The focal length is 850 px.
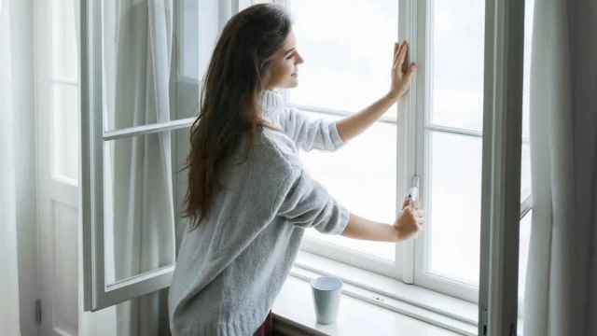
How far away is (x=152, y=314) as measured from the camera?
2.46 m

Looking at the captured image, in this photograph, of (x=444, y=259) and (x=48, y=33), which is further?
(x=48, y=33)

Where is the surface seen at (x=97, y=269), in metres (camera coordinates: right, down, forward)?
(-0.51, 0.26, 2.15)

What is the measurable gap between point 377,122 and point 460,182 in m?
0.32

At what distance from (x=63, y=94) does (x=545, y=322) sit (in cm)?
199

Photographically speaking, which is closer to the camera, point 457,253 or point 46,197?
point 457,253

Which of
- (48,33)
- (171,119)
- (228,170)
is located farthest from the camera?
(48,33)

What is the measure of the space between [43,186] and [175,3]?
125 centimetres

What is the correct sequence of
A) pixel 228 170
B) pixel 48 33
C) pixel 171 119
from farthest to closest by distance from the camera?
pixel 48 33, pixel 171 119, pixel 228 170

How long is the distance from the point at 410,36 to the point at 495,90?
838 mm

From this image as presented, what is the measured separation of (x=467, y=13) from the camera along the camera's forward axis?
6.98 feet

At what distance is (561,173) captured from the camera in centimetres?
166

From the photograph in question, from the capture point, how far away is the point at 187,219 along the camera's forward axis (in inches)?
93.7

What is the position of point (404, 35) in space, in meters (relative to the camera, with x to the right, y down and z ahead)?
(0.28, -0.35, 2.25)

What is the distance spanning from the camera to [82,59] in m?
2.01

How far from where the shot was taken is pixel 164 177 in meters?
2.30

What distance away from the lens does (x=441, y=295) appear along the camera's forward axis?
2330 millimetres

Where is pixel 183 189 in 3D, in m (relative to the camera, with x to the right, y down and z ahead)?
(-0.32, 0.06, 2.37)

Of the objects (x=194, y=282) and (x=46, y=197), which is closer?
(x=194, y=282)

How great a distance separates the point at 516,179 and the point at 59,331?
2.29 m

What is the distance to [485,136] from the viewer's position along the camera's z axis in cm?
144

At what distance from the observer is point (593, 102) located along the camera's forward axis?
166 cm

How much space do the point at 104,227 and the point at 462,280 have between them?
3.14ft
